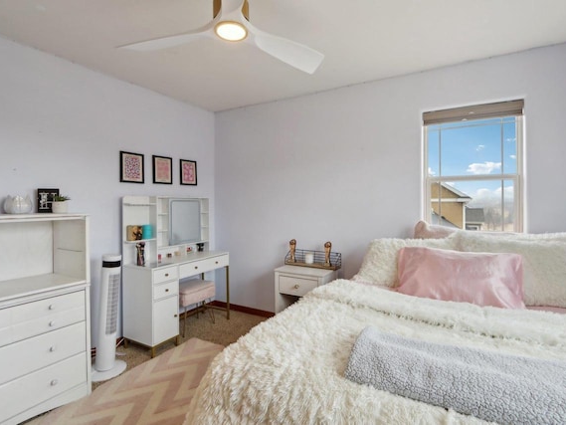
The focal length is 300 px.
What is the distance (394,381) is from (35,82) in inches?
118

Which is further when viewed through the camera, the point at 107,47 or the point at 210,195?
the point at 210,195

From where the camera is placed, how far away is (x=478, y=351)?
101 cm

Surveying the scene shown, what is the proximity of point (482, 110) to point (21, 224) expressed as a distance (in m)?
3.63

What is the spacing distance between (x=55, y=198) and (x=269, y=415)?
220 cm

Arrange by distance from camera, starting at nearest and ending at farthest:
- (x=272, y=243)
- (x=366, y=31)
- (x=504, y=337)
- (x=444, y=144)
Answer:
(x=504, y=337) → (x=366, y=31) → (x=444, y=144) → (x=272, y=243)

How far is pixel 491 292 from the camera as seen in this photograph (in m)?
1.67

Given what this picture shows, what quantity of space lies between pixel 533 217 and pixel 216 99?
3.16m

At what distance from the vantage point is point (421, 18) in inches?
72.6

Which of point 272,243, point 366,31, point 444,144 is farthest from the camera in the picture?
point 272,243

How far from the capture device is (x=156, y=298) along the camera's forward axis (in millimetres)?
2599

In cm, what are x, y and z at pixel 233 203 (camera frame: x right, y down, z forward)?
(-61, -11, 372)

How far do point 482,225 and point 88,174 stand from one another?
11.1 ft

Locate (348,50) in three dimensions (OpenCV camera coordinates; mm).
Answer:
(499, -1227, 2247)

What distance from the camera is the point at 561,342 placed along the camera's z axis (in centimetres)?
114

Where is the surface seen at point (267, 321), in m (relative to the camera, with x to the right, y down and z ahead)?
(-0.07, 0.52, 1.42)

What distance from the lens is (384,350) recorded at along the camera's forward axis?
3.30 feet

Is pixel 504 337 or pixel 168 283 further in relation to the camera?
pixel 168 283

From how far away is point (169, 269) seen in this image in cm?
272

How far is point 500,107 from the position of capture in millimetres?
2333

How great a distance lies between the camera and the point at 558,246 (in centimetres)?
180

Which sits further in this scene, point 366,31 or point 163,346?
point 163,346

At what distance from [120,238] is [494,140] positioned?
342cm
